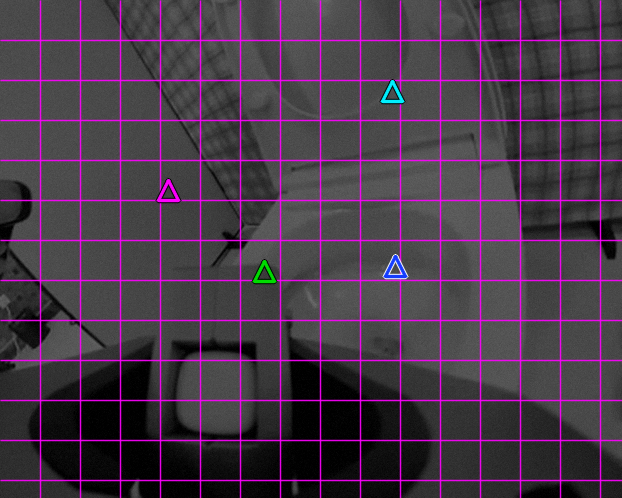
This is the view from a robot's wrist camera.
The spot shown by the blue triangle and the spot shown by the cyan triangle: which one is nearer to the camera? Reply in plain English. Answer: In this photo, of the spot shown by the blue triangle and the spot shown by the cyan triangle, the one closer to the camera is the spot shown by the cyan triangle.
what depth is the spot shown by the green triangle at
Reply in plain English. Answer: Looking through the camera, the spot shown by the green triangle is about 10.0 cm away.
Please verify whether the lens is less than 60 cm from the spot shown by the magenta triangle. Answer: No.
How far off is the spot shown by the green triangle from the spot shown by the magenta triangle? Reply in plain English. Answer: Going straight from the spot shown by the magenta triangle to the spot shown by the green triangle covers 103.6 cm.
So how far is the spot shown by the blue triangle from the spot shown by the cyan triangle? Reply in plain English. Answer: The 3D distance between the spot shown by the blue triangle and the spot shown by the cyan triangle comes to 25.9 cm.
